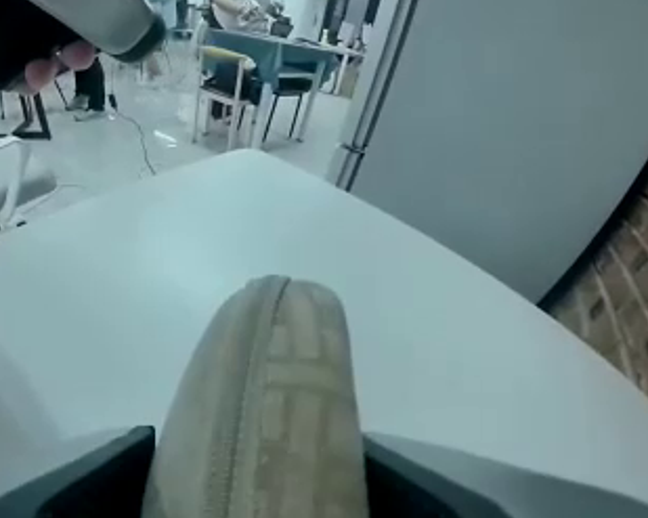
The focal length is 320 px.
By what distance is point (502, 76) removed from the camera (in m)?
0.52

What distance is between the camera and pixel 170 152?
6.444 ft

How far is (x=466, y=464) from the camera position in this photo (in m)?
0.17

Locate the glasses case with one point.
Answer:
(250, 514)

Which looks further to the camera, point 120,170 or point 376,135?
point 120,170

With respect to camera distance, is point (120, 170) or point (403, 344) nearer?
point (403, 344)

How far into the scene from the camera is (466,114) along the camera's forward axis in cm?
58.1

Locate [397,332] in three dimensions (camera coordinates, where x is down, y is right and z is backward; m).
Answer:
(0.051, 0.053, -0.225)

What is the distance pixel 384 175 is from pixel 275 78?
161.3cm

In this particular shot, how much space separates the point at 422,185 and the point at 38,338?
0.70 meters

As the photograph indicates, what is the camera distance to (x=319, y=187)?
35.3cm

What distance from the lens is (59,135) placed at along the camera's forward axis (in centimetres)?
176.1

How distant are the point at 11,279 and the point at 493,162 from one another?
72.9cm

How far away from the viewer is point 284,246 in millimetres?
255

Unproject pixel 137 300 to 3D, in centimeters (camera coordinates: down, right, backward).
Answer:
(2.5, -11.2, -16.8)

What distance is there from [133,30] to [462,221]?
27.36 inches

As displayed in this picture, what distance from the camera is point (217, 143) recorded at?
7.441ft

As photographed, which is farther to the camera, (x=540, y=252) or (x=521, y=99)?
(x=540, y=252)
